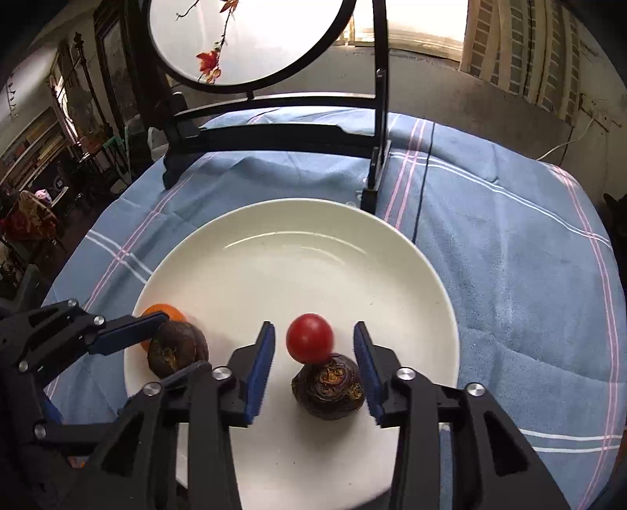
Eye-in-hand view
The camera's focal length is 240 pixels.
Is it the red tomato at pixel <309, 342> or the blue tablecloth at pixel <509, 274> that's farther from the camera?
blue tablecloth
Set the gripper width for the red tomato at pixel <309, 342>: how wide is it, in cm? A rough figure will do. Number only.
3
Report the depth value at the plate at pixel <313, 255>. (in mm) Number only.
213
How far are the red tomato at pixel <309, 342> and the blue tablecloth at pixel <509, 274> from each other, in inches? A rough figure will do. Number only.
8
